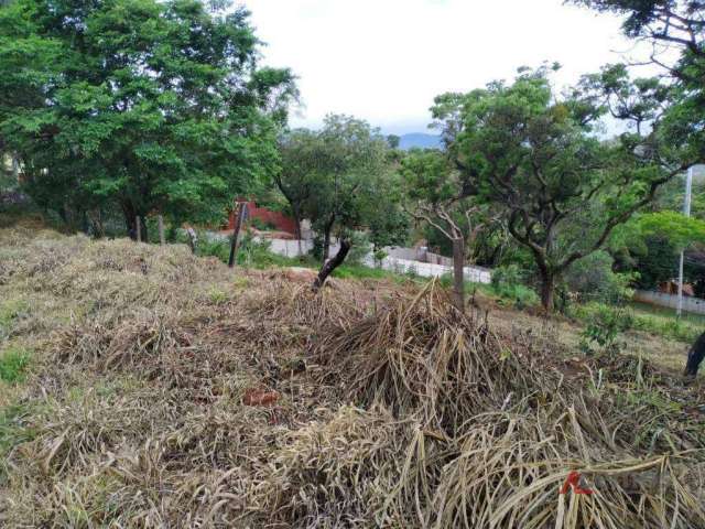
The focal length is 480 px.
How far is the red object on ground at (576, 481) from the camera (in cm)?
175.8
